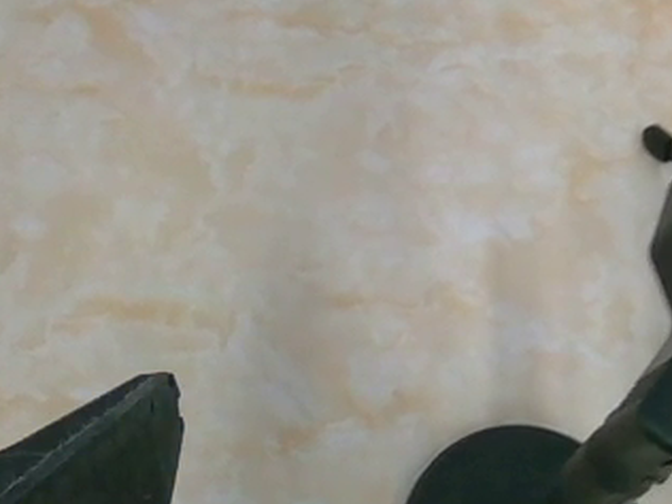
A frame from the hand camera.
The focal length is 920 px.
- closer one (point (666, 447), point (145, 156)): point (666, 447)
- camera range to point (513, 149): 50.0 cm
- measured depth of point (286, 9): 54.2 cm
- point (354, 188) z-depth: 48.5 cm
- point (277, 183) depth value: 48.4 cm
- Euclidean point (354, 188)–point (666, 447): 30.9 cm
